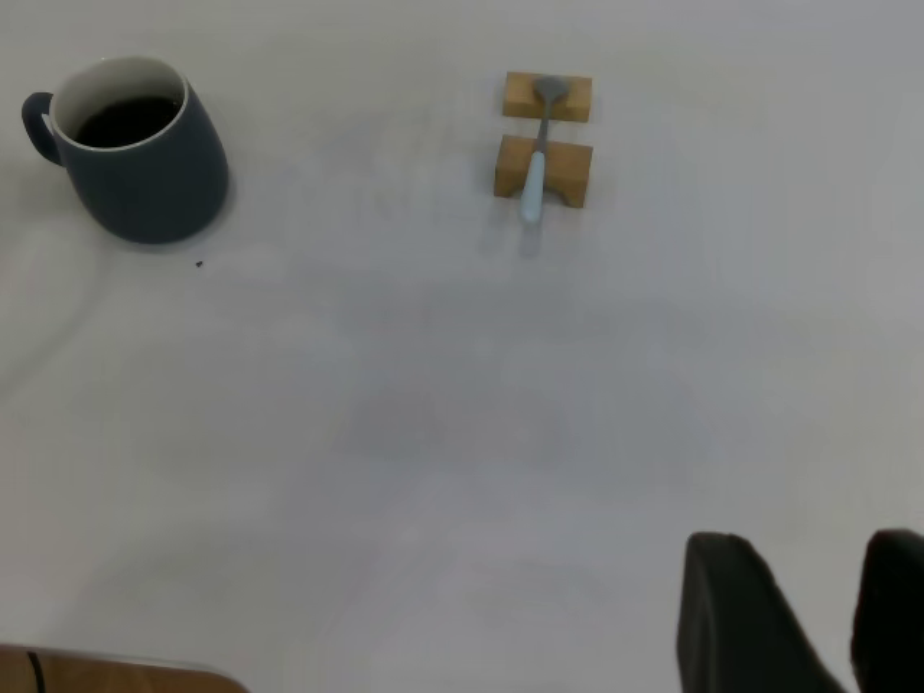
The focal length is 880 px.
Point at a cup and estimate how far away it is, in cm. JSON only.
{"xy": [155, 188], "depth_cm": 52.6}
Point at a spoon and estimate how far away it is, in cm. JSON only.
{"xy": [550, 87], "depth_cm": 62.6}
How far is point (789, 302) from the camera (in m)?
0.547
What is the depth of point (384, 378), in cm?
52.0
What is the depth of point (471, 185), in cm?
59.2
